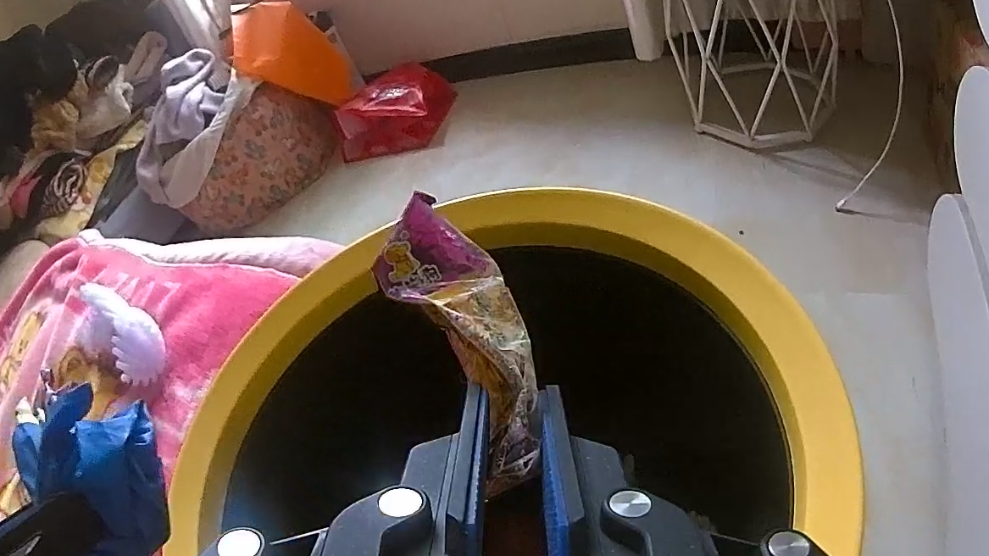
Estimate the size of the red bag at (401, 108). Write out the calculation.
Actual size ≈ 36.6 cm
Opposite edges: (336, 123), (455, 96)
Size in the image = √((455 − 336)² + (123 − 96)²) = 122 px
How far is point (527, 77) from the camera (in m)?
1.47
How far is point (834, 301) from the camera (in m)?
0.69
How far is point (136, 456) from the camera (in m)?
0.11
